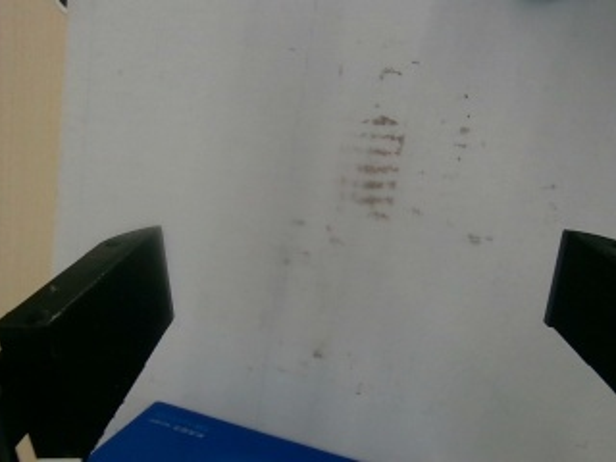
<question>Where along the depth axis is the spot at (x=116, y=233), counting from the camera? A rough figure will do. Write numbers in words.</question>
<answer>three hundred fifty-two millimetres</answer>
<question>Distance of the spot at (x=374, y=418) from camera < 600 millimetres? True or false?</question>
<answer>true</answer>
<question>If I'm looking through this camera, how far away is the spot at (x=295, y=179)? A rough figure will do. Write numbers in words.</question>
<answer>three hundred eleven millimetres</answer>
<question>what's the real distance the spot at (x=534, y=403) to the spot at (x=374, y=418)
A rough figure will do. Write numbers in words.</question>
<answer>one hundred fourteen millimetres</answer>
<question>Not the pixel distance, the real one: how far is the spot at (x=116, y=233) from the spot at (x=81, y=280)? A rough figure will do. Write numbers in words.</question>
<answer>three hundred three millimetres</answer>
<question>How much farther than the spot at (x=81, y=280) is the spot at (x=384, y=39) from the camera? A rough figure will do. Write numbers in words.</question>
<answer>two hundred thirteen millimetres</answer>
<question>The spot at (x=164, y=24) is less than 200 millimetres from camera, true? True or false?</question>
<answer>false</answer>
